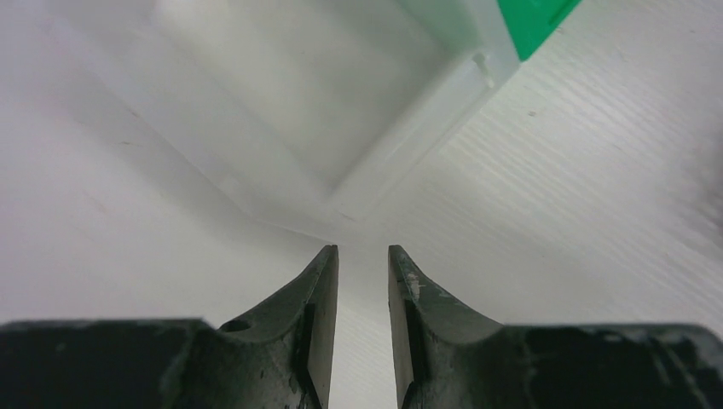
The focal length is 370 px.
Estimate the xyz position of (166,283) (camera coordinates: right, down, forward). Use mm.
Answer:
(-134, 52, 244)

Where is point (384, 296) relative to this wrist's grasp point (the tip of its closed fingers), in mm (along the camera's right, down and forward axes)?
(13, 38, 80)

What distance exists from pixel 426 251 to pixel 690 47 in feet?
0.557

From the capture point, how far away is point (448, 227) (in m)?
0.216

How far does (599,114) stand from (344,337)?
0.649 feet

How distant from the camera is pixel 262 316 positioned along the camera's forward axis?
0.259ft

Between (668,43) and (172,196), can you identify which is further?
(172,196)

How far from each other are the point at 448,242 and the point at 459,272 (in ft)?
0.066

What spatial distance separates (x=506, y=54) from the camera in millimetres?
191

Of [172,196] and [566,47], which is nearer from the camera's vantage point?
[566,47]

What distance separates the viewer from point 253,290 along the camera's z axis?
23.8 cm

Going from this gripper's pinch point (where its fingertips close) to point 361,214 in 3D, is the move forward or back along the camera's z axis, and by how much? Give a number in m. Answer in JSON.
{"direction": "forward", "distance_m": 0.070}

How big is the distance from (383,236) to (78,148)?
0.655ft

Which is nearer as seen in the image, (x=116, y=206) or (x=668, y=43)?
(x=668, y=43)

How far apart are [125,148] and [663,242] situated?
1.056 feet

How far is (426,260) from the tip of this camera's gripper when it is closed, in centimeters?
8.3

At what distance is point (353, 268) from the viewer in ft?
0.747

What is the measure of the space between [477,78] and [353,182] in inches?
3.48

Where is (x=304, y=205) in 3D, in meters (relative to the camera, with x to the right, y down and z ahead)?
(-0.038, 0.000, 0.222)

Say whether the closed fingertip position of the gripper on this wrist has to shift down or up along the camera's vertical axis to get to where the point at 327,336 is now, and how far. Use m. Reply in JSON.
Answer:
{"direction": "down", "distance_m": 0.021}

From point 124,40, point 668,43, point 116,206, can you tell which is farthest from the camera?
point 116,206

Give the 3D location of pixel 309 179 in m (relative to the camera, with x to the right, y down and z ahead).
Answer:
(-0.034, -0.016, 0.218)

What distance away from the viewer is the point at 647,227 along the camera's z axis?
0.204m

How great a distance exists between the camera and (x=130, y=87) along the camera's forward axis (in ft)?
0.714

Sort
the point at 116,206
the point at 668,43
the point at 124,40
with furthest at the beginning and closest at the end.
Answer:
the point at 116,206 > the point at 124,40 > the point at 668,43

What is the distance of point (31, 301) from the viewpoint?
25.9cm

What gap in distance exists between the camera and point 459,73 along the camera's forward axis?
0.640 ft
